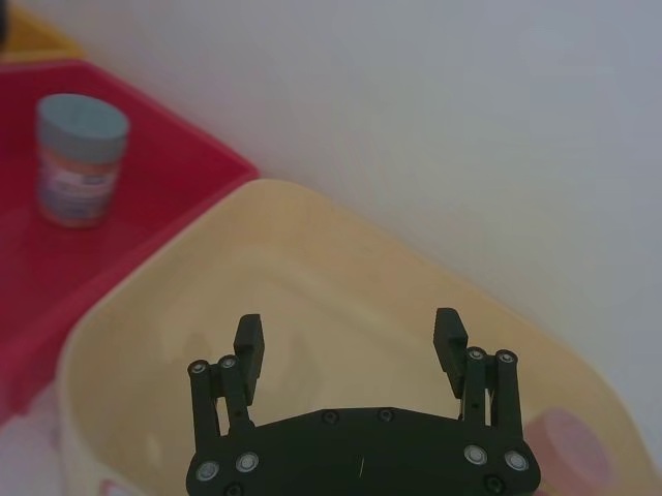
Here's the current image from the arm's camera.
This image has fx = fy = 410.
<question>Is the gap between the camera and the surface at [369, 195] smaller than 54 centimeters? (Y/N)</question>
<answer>Y</answer>
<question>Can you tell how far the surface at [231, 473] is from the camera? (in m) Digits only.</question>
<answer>0.097</answer>
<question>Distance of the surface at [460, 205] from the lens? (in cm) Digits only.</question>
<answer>33.2</answer>
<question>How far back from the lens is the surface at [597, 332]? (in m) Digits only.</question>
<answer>0.343</answer>
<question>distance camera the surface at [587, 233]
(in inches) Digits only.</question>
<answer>12.2</answer>
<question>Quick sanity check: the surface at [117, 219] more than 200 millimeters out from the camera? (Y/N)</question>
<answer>Y</answer>
